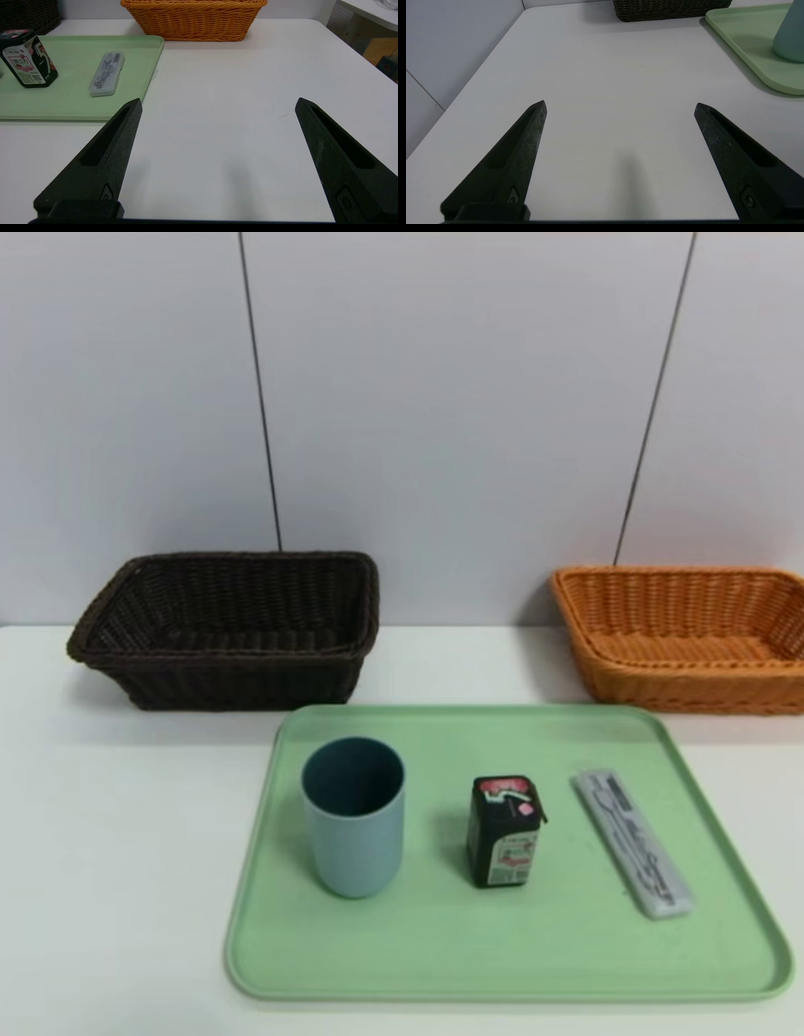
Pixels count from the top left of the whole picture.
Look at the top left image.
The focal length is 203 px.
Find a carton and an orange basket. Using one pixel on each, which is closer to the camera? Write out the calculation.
Carton: pixel (28, 59), depth ≈ 28.6 cm
Orange basket: pixel (192, 20), depth ≈ 41.1 cm
Depths: 28.6 < 41.1
Closer to the camera: carton
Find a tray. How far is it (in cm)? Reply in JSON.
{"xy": [78, 102], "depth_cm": 29.2}
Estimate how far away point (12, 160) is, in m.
0.220
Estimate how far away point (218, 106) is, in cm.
28.4
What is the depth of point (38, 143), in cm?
23.7
